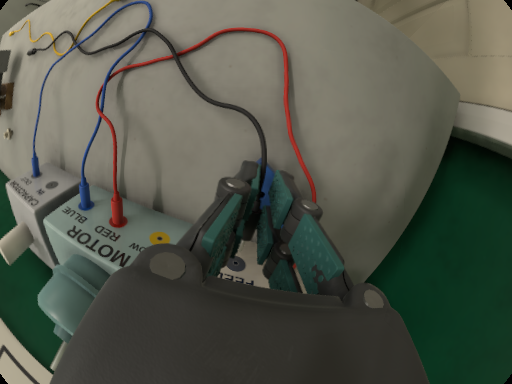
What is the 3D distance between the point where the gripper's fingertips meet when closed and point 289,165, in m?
0.075

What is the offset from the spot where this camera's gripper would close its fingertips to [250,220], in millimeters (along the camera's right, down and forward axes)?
(-6, 11, 13)

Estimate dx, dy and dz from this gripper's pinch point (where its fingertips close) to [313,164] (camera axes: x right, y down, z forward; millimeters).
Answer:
(57, -39, 56)

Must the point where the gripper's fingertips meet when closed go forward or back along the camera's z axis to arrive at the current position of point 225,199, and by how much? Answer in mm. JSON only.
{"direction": "back", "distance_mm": 56}

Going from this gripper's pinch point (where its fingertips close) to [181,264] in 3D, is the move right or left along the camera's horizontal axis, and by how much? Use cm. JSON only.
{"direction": "left", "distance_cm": 1.8}

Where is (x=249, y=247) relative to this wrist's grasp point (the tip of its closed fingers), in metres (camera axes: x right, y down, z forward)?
(-0.009, 0.053, 0.083)

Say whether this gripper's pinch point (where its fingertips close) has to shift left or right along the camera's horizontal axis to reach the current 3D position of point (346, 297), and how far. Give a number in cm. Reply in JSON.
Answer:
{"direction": "right", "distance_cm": 2.5}

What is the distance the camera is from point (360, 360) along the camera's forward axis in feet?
0.074

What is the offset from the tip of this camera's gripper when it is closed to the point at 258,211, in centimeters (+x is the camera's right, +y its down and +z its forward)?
(0.0, 0.4, 1.4)

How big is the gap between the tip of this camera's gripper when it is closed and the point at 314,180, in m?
0.090

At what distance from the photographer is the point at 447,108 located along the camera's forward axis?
0.143 metres

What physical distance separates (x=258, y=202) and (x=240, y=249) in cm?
5.0

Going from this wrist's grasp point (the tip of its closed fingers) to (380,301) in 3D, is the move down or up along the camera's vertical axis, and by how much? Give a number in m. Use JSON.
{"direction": "down", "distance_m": 0.022}

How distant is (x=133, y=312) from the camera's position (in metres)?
0.022

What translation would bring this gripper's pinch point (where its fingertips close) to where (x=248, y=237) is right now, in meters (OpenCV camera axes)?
(-0.008, 0.026, 0.020)

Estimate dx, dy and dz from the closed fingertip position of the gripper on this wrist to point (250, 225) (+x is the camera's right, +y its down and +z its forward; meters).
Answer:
(-0.006, 0.015, 0.015)

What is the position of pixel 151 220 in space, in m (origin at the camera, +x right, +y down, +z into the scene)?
(-0.118, 0.032, 0.190)

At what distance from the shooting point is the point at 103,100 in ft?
0.439
